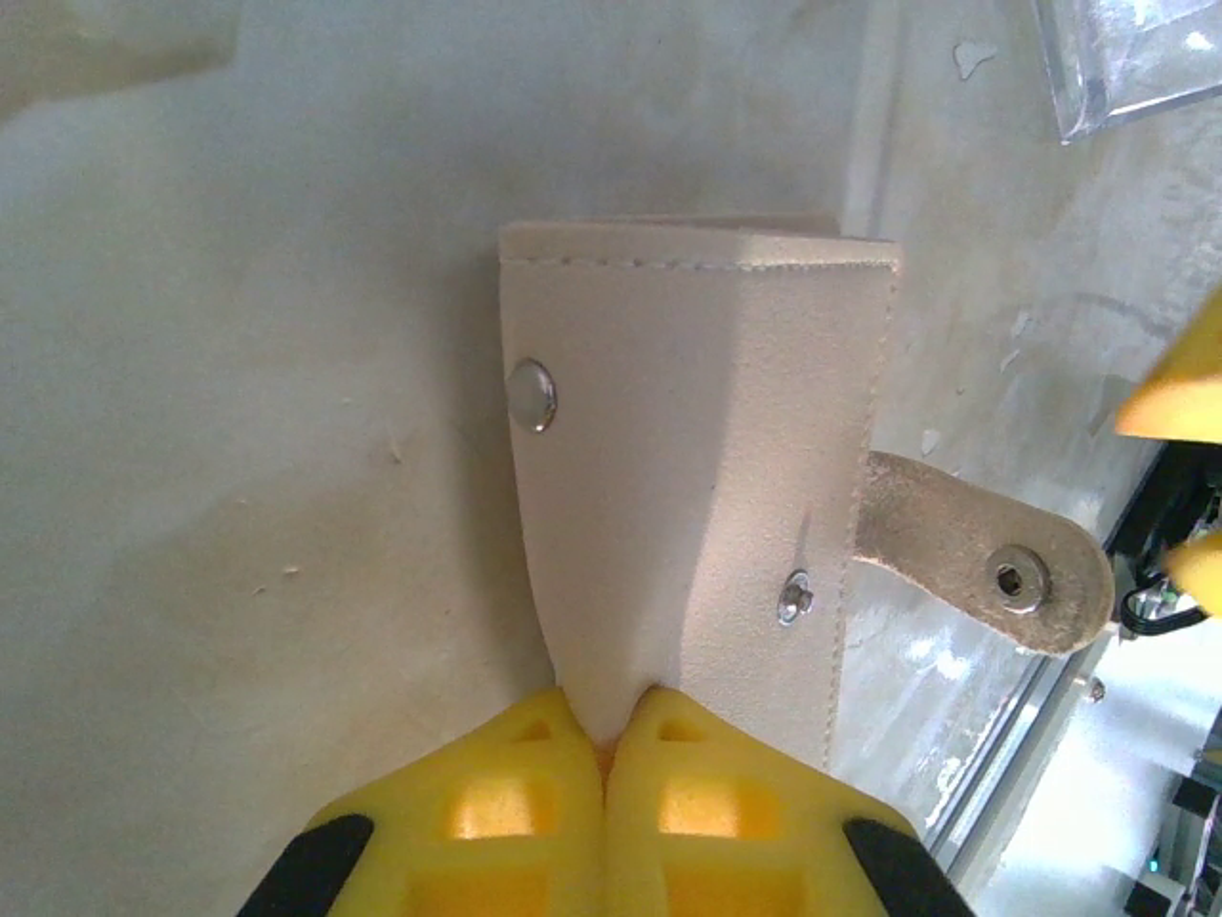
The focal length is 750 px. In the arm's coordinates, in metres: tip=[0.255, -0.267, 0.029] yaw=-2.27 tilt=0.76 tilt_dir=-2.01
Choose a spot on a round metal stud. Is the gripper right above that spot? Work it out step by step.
Round metal stud: pixel (527, 386)
Spot straight below the gripper: (526, 684)
Offset right in the image ≈ -0.010 m
Offset up in the image ≈ 0.046 m
Image right, in the arm's axes = (cos(yaw), sin(yaw)) = (cos(-2.27), sin(-2.27)) = (-0.644, -0.765)
Image up, in the arm's axes = (-sin(yaw), cos(yaw)) = (0.765, -0.644)
Move = offset right · image right + offset up · image up = -0.010 · (-0.644, -0.765) + 0.046 · (0.765, -0.644) = (0.042, -0.022) m
New position = tip + move = (0.255, -0.267) + (0.042, -0.022) = (0.297, -0.289) m
Length of the move = √(0.042² + (-0.022)²) = 0.047 m
Lined up (within 0.02 m)? 0.047 ≥ 0.02, so no
